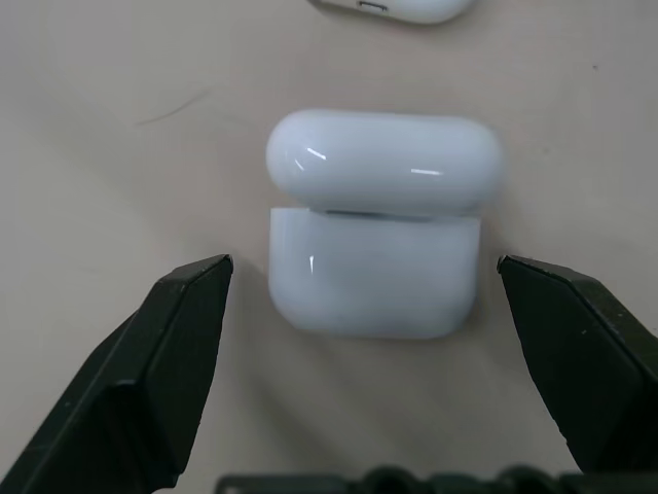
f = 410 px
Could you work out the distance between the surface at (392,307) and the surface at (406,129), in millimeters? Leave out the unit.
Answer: 37
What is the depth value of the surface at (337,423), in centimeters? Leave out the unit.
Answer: 9.7
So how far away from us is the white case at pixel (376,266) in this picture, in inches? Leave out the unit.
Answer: 3.4
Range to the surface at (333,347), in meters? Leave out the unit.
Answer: 0.098
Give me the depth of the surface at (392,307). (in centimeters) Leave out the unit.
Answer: 8.7
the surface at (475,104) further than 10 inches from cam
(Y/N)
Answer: N
